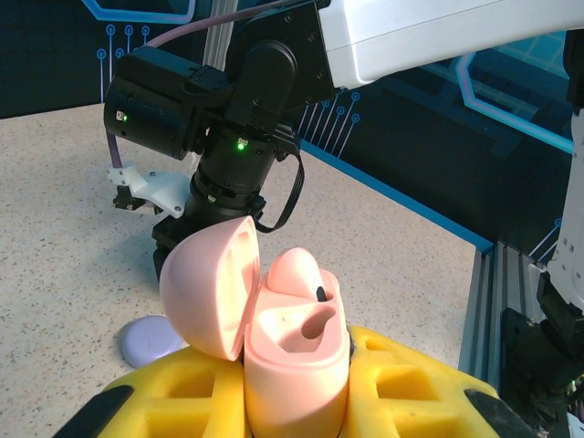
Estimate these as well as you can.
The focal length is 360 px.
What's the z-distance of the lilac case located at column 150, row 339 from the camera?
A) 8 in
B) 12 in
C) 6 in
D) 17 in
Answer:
B
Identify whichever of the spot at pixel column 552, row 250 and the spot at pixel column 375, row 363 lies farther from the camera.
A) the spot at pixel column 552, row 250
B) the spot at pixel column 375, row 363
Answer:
A
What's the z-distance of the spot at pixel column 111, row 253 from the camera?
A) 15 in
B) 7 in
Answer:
A
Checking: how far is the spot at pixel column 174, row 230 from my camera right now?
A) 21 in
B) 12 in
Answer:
B
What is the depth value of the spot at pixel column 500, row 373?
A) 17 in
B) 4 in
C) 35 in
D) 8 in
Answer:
A
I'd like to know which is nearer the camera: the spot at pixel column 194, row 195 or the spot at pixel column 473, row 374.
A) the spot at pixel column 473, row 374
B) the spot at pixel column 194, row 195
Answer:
B
